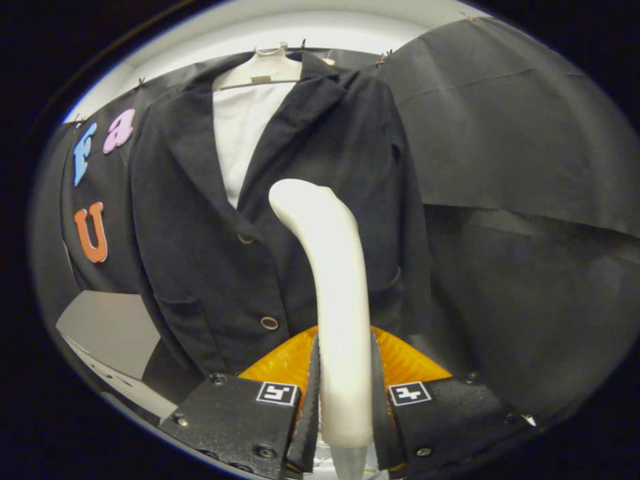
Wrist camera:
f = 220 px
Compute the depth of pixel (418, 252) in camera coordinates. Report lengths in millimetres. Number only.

301

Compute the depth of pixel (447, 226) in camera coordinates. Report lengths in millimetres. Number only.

486

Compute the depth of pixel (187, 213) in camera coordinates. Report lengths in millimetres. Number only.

207

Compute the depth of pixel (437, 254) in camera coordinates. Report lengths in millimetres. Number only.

551

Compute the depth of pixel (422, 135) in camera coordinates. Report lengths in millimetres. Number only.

484

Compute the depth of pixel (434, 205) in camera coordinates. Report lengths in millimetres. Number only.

518

